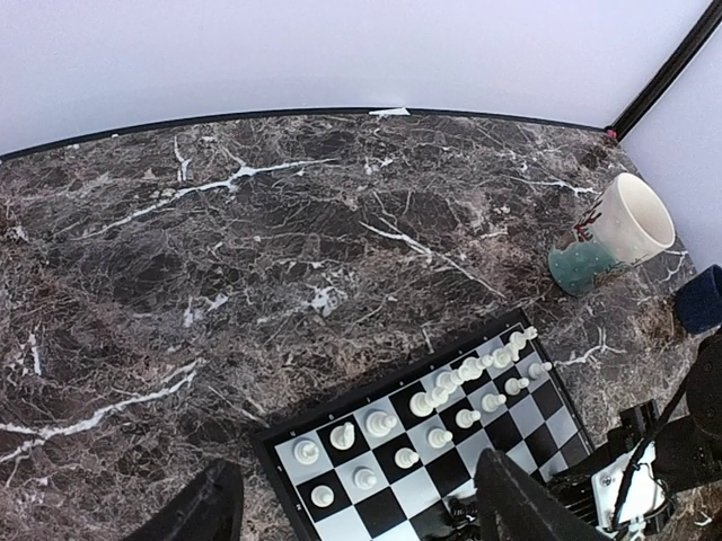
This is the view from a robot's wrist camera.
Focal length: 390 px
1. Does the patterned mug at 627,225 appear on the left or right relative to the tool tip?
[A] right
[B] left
[A]
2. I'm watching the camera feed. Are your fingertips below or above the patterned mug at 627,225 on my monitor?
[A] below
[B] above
[A]
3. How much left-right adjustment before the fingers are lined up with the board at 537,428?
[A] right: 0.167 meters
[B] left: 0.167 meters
[A]
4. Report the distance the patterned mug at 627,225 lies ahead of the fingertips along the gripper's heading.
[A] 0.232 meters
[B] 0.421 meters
[A]
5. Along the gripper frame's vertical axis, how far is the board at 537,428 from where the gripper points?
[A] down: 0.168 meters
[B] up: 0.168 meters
[A]
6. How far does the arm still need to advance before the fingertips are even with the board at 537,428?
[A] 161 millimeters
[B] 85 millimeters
[A]
